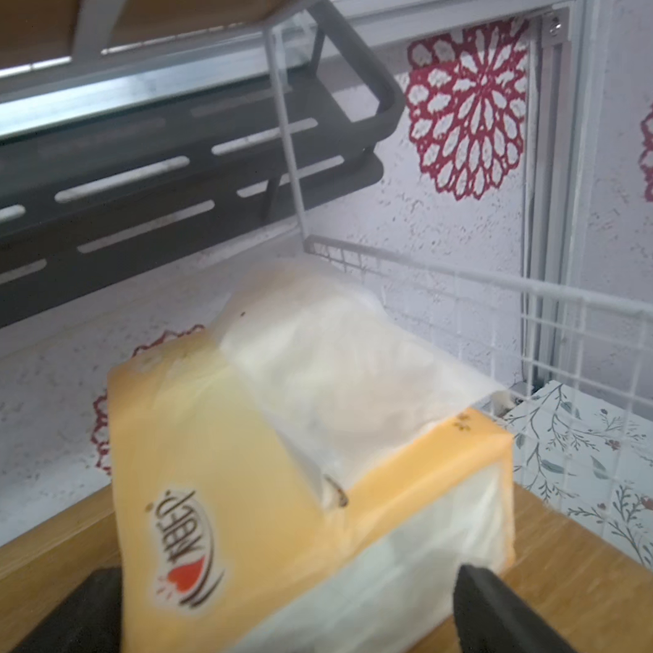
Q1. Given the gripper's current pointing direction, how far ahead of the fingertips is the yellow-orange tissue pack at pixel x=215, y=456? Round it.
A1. 0.03 metres

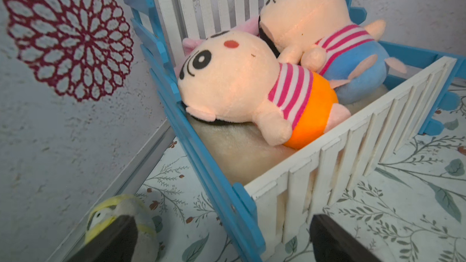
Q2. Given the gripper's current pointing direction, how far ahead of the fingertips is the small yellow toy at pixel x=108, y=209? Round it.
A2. 0.06 metres

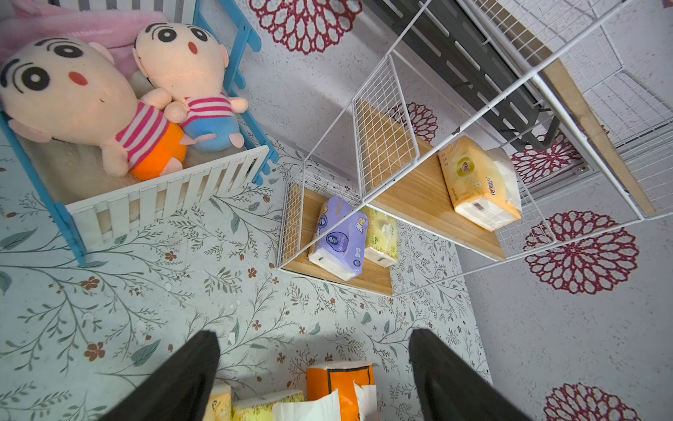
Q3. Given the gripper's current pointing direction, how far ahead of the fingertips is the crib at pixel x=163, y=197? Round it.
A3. 0.24 metres

